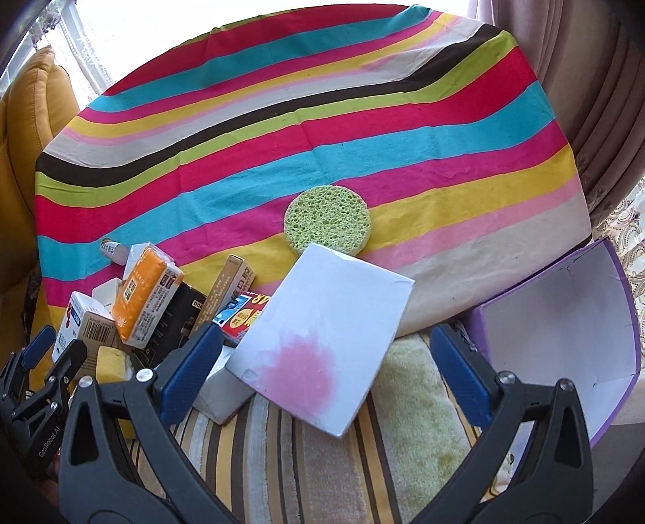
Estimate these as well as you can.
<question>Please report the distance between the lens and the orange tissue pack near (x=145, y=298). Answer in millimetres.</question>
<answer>approximately 140 millimetres</answer>
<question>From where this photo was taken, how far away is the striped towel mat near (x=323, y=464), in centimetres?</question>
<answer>approximately 9.1 centimetres</answer>
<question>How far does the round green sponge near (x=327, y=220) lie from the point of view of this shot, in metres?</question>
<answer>approximately 0.212 metres</answer>
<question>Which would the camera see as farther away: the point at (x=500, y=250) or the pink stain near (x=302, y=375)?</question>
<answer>the point at (x=500, y=250)</answer>
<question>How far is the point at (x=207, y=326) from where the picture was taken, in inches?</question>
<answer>approximately 3.8 inches</answer>
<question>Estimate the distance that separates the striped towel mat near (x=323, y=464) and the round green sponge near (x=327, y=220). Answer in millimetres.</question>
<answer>approximately 181 millimetres</answer>
